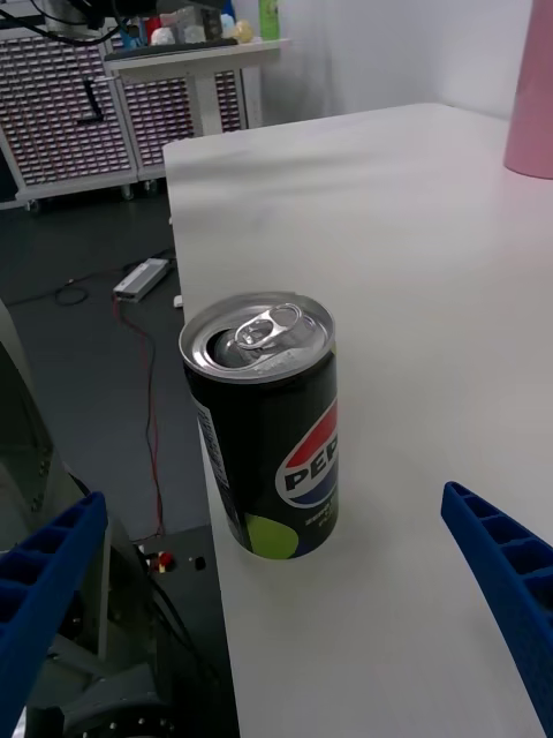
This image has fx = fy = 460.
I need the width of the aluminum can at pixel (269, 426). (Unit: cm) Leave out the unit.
4.9
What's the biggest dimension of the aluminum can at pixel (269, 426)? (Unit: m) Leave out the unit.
0.112
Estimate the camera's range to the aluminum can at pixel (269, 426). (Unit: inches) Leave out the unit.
5.6
